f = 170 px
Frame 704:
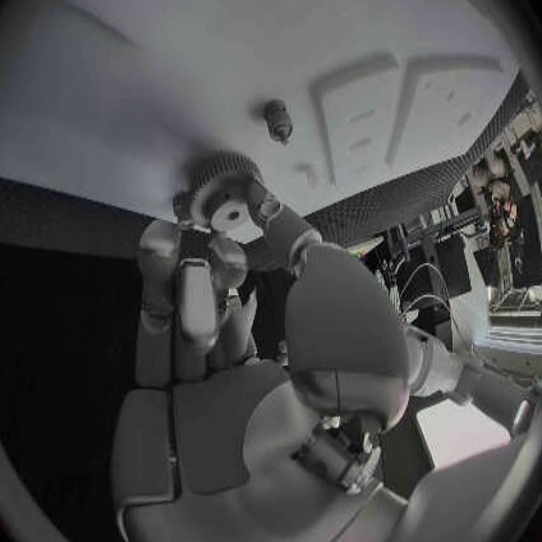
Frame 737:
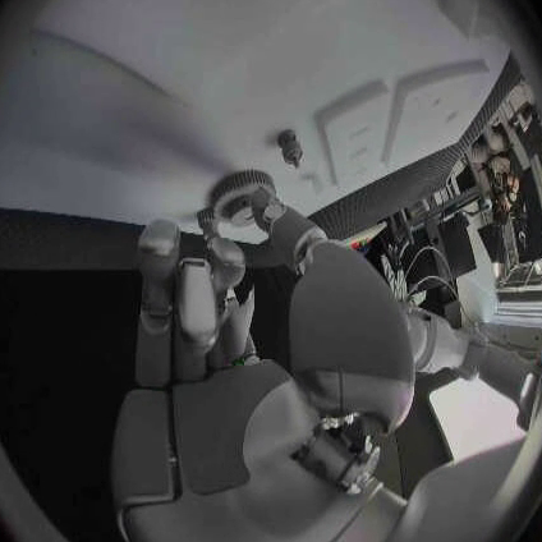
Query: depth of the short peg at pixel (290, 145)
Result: 99mm.
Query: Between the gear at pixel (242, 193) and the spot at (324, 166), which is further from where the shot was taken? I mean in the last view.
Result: The spot at (324, 166).
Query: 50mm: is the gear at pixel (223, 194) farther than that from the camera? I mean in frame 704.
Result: Yep.
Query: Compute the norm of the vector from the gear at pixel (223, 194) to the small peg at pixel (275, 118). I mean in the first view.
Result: 56mm.
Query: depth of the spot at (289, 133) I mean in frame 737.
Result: 101mm.
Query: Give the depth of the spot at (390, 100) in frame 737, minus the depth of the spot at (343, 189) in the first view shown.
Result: -115mm.
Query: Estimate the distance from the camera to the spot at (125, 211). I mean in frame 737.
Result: 106mm.
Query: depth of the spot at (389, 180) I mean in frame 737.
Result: 236mm.
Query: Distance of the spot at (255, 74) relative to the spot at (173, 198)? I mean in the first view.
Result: 105mm.
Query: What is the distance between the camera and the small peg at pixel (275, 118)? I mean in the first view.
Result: 77mm.
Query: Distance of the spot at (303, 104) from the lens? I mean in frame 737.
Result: 83mm.
